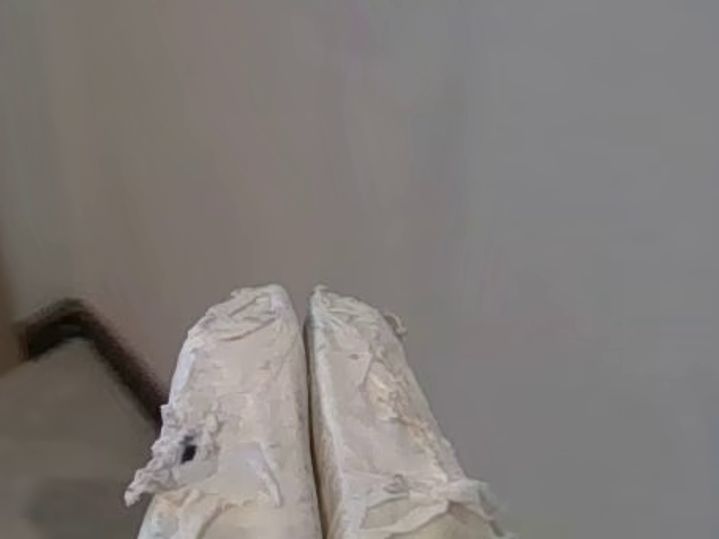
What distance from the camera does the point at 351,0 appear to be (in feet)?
1.396

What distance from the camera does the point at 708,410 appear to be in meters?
0.462

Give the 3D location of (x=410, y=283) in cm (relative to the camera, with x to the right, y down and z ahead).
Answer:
(2.2, 0.7, 50.4)

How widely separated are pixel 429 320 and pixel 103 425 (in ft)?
1.751

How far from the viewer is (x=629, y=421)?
488 millimetres

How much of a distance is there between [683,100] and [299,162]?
17.8cm

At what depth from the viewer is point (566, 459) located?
52.4 centimetres

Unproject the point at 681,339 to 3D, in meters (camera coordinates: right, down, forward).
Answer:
(0.132, 0.030, 0.446)

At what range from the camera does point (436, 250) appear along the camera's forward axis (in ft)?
1.583

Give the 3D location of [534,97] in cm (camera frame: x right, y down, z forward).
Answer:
(6.4, -6.5, 41.2)

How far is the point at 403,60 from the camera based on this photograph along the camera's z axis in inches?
16.95

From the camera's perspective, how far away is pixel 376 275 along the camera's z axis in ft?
1.681

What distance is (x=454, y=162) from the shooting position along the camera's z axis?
0.449 m

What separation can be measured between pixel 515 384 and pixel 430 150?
13.0 cm

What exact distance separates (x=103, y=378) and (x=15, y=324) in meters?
0.103

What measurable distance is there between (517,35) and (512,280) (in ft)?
0.381

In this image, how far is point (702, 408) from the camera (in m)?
0.462

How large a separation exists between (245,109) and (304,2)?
0.254 ft
